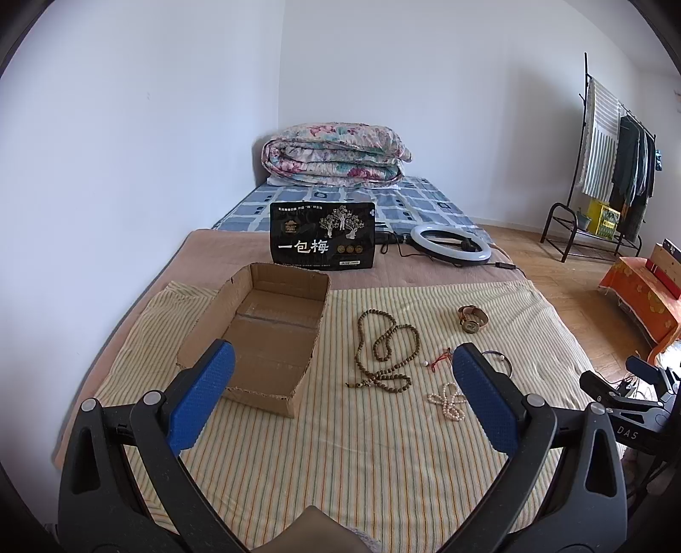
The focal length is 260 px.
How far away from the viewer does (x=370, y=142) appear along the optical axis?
3.775 feet

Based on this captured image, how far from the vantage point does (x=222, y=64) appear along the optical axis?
65.0 centimetres

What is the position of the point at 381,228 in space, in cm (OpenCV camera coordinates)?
(13.4, -13.4, 86.2)

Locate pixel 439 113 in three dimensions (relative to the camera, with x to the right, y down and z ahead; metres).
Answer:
(0.663, -1.056, 1.476)

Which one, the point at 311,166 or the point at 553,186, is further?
the point at 553,186

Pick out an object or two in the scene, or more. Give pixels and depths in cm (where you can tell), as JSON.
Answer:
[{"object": "pearl strand", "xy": [448, 402]}, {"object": "folded quilt", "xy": [336, 155], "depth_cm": 121.3}, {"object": "black snack bag", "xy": [323, 236], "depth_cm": 58.4}, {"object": "wristwatch", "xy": [473, 319], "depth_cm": 46.5}, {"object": "long brown bead necklace", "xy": [383, 353]}]

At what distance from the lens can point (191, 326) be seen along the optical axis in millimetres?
406

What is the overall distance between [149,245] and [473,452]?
2.425 feet

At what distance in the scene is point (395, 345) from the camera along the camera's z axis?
0.414 m

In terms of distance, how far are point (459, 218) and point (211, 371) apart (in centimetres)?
112.9

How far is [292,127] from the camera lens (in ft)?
3.800

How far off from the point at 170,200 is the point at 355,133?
905 millimetres

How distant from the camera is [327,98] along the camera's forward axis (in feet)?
4.753

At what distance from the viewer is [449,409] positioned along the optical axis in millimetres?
307

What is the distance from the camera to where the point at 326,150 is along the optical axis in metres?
1.198

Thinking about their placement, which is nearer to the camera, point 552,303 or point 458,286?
point 458,286

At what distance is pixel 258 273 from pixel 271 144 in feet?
2.945

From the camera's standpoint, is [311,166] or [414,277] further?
[311,166]
